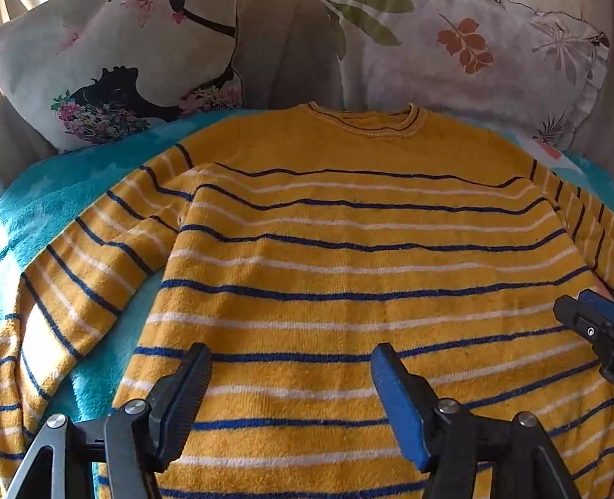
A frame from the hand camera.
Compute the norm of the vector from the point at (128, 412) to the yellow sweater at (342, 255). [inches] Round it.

6 in

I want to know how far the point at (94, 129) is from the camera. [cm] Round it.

30 cm

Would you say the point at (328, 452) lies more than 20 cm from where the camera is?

no

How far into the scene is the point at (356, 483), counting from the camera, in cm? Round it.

11 cm

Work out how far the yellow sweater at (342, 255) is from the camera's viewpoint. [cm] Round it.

20 cm

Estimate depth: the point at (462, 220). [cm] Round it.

23 cm

